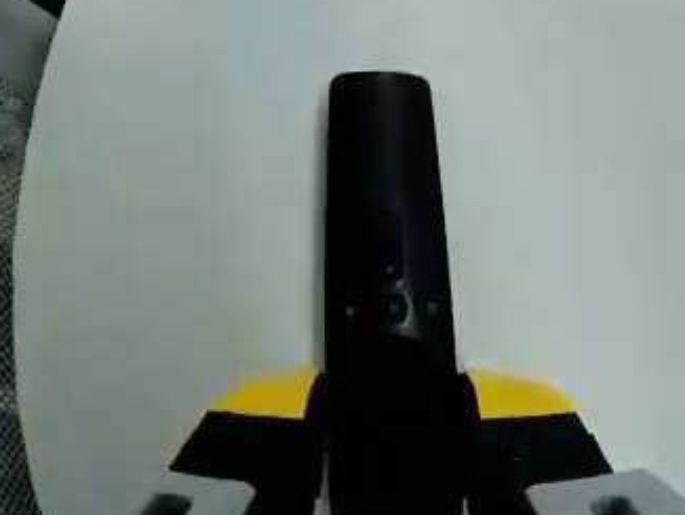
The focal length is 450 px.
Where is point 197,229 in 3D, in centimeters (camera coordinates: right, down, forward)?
(-5.4, -0.9, 15.9)

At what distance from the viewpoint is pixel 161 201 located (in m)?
0.163

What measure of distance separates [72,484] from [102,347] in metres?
0.059

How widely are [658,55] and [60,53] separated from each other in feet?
1.056

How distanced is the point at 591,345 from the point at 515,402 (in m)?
0.056

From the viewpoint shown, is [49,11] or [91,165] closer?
[91,165]

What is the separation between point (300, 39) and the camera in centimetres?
18.0

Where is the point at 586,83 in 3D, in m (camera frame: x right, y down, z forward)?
(0.105, -0.072, 0.159)

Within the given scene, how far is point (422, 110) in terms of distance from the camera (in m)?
0.149

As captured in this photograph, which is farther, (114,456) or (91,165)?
(91,165)

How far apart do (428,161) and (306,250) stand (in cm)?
5.1

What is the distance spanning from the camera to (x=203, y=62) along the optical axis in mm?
182

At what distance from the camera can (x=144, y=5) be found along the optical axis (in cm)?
20.0

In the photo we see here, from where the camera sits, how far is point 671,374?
12.4 centimetres

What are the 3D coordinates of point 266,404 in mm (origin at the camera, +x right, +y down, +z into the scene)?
(-18, 35, 101)

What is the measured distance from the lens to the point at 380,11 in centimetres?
18.0

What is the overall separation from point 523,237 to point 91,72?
0.709ft

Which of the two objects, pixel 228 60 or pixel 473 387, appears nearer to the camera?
pixel 473 387

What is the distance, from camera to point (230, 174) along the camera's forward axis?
164 mm

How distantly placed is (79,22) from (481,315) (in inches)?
10.37

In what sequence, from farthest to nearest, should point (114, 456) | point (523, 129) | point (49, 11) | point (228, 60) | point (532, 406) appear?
point (49, 11) > point (228, 60) > point (523, 129) > point (114, 456) > point (532, 406)

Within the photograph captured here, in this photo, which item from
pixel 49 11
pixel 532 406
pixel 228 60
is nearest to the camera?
pixel 532 406

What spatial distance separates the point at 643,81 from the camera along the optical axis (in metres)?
0.156
